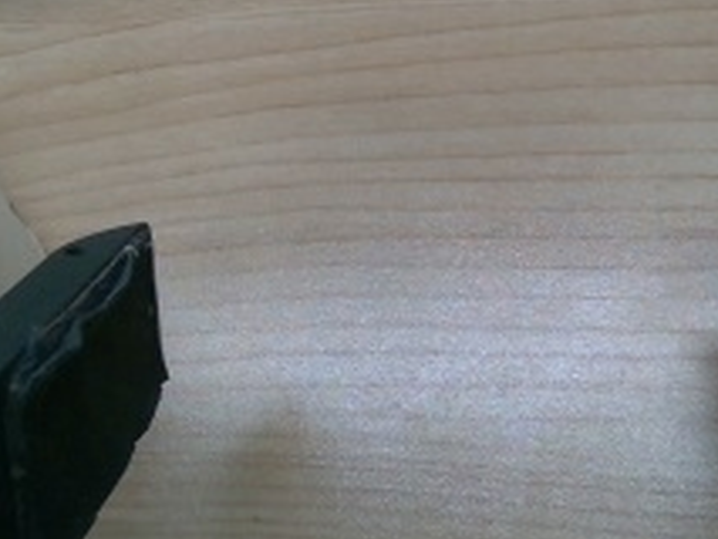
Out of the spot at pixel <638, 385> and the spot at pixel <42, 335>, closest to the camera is the spot at pixel <42, 335>.
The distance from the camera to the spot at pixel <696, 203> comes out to 0.122 m.
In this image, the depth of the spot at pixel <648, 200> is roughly 0.124 m.
